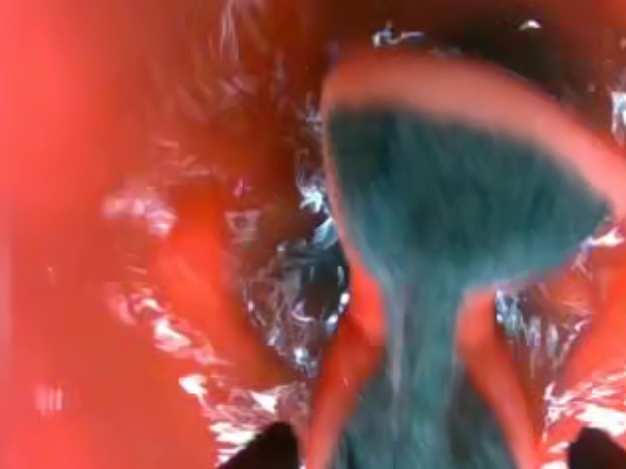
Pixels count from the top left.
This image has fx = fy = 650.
Input: The red tray at (56, 167) or the dark sponge at (454, 187): which one is farther away from the camera?
Output: The red tray.
Input: Give me the range from the camera to pixel (454, 154).
Output: 8.8 centimeters.
Input: Is pixel (62, 199) nearer than 30 centimeters to the camera or not?
Output: Yes.
Input: From where the camera sits, does pixel (20, 344) lie nearer than pixel (545, 22)?
Output: No.
Input: how far behind pixel (326, 150), depth-wise, is pixel (159, 410)?
Output: 5.4 centimeters.
Input: Distance from the red tray at (56, 167) to the dark sponge at (454, 187)?
Output: 8.0 centimeters.
Input: Depth of pixel (567, 72) from the viewer?
Output: 10.4 centimeters.
